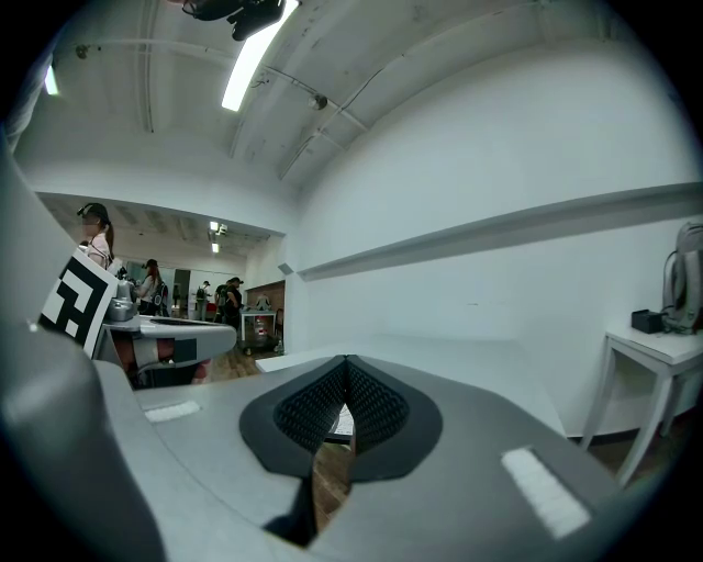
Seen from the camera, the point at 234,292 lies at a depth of ten feet.
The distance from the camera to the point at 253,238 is fifteen feet.
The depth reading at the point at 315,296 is seven feet.
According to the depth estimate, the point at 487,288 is three feet from the camera.
